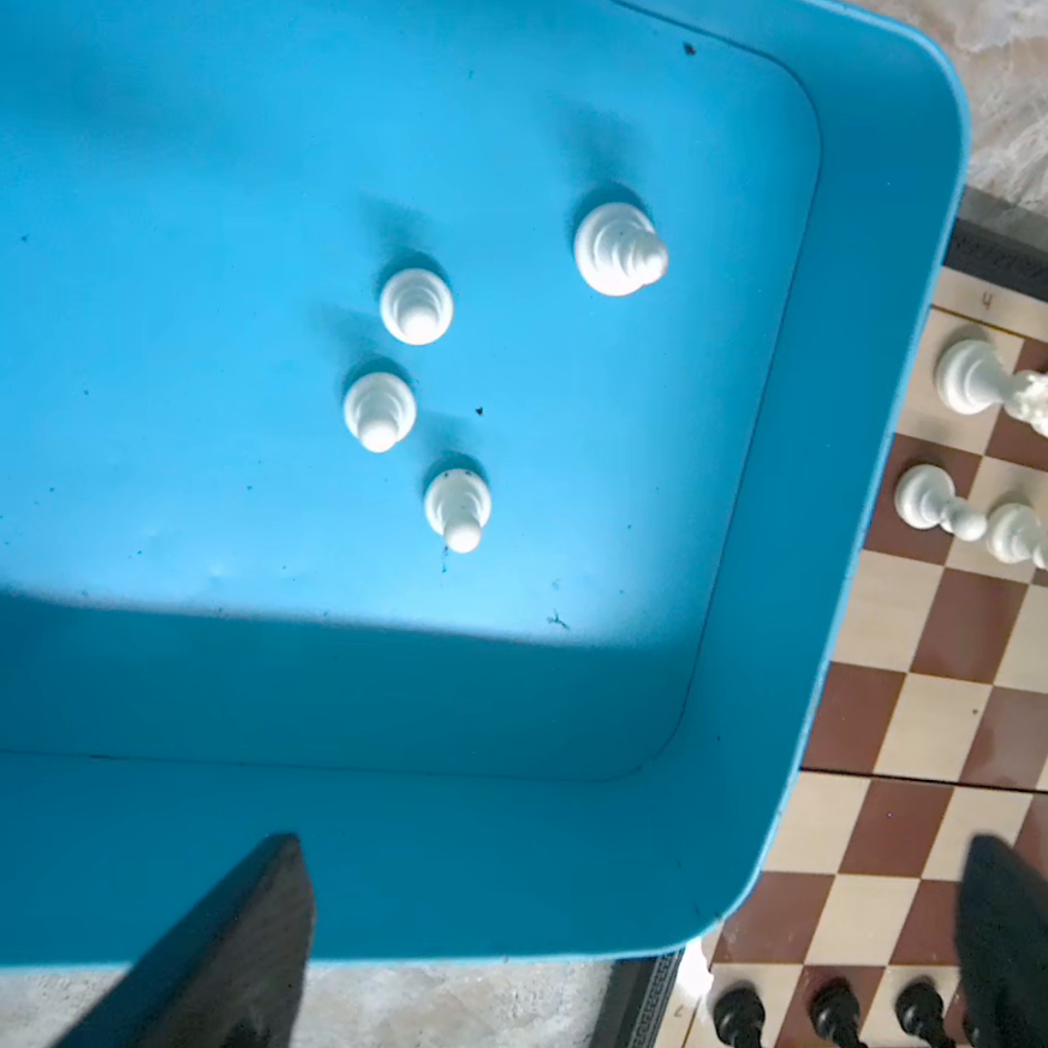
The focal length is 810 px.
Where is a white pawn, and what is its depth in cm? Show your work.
Position in the image: (932, 505)
Edge pixels: (905, 474), (963, 540)
Span in pixels = sqrt((963 - 905)^2 + (540 - 474)^2) = 88 px
Physical span ≈ 2.1 cm
Depth = focal length * physical span / span in pixels = 810 * 2.1 / 88 = 19.3 cm
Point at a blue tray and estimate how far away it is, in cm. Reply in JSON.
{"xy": [138, 49], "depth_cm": 15.7}
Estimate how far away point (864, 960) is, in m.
0.254
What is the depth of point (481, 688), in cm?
21.0
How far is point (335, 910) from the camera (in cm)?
16.3
